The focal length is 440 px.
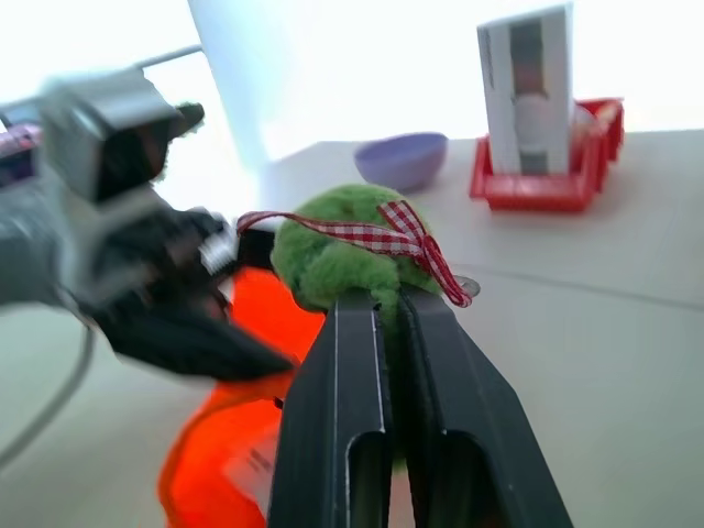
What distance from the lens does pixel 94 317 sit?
0.176 m

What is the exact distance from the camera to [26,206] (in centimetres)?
21.6

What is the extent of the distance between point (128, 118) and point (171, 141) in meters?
0.023

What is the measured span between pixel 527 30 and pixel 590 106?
173 millimetres

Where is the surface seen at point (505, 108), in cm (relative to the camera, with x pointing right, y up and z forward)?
(16.0, 15.6, 43.4)

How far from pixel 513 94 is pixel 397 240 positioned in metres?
0.388

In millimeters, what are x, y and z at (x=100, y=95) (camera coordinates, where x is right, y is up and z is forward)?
(-90, 62, 158)

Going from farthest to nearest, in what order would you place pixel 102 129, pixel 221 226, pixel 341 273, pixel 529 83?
pixel 529 83, pixel 221 226, pixel 102 129, pixel 341 273

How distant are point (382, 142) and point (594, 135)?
12.06 inches

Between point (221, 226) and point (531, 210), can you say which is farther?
point (531, 210)

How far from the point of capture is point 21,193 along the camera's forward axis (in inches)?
8.75

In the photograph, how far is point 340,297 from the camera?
0.091m

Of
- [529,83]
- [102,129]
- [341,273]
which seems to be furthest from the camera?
[529,83]

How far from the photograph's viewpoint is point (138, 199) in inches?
7.35

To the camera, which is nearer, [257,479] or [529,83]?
[257,479]

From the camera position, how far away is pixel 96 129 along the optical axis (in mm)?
152

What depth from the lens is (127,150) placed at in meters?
0.164

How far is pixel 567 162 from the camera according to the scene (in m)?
0.430

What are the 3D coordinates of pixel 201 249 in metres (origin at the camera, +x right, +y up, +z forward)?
(-0.065, 0.006, 0.195)

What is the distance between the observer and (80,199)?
176mm

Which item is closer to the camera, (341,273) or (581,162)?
(341,273)

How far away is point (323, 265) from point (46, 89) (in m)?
0.127

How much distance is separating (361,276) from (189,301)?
0.123m
